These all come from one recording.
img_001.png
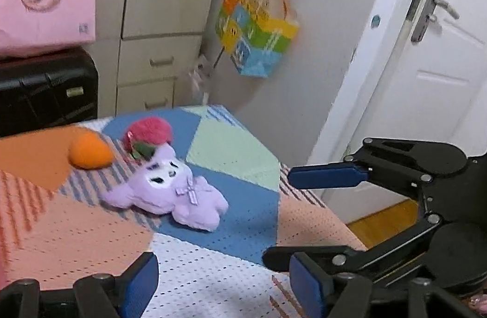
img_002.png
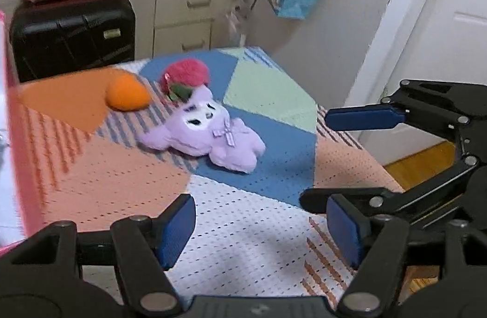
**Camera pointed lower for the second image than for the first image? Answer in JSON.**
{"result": "yes"}

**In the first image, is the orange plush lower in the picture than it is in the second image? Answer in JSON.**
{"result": "yes"}

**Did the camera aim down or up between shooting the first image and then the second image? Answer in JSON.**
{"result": "down"}

